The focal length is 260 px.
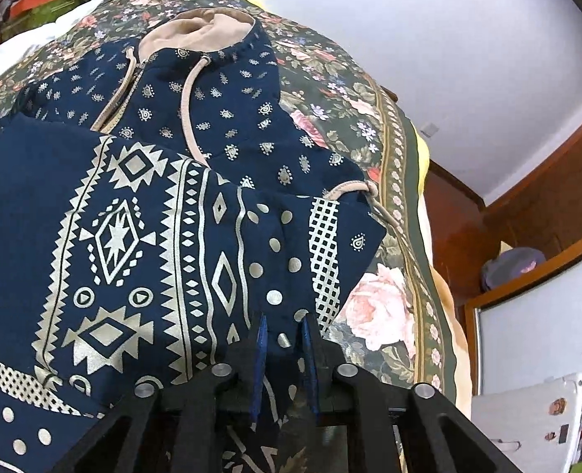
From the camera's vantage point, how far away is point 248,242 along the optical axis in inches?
4.84

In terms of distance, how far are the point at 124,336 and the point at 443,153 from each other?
1892 mm

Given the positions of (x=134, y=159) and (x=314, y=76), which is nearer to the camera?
(x=134, y=159)

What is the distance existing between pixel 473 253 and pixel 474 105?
92.8cm

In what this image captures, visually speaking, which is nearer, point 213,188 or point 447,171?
point 213,188

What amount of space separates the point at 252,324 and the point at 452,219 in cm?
166.9

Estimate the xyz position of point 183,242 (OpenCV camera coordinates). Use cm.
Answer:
(-5.0, 0.2, 11.2)

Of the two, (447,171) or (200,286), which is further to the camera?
(447,171)

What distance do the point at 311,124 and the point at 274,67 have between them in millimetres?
70

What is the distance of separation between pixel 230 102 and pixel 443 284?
0.905 feet

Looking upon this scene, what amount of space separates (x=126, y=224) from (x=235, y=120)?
11.8 cm

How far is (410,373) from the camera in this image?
12.5cm

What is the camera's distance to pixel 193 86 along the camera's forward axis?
17.1 cm

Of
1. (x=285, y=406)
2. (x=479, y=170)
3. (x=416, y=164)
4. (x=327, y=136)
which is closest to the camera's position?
(x=285, y=406)

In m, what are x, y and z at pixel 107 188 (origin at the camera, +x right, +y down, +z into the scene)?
(-0.104, -0.029, 0.116)

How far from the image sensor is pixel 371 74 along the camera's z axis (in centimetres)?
114.4

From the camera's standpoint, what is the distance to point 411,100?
122.0 centimetres

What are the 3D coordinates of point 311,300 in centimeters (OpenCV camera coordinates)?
(1.0, 3.1, 12.2)

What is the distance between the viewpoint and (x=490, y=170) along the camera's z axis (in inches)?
57.27

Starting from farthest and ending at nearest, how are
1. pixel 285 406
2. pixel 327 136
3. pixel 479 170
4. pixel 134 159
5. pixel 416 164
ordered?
1. pixel 479 170
2. pixel 416 164
3. pixel 327 136
4. pixel 134 159
5. pixel 285 406

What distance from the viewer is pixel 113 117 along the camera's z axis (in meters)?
0.149

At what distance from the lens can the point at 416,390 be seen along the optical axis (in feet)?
0.204

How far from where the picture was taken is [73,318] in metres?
0.081
